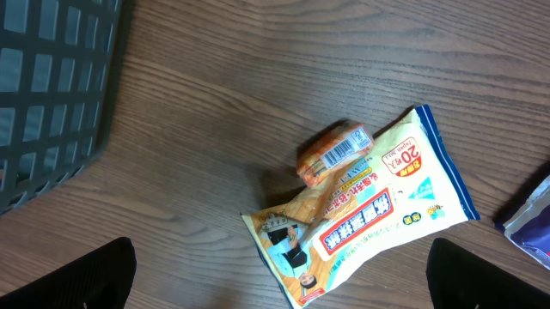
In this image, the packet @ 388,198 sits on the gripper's right.
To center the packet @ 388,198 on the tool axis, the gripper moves 11 centimetres to the right and 9 centimetres down.
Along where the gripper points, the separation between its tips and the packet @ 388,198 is 16 centimetres.
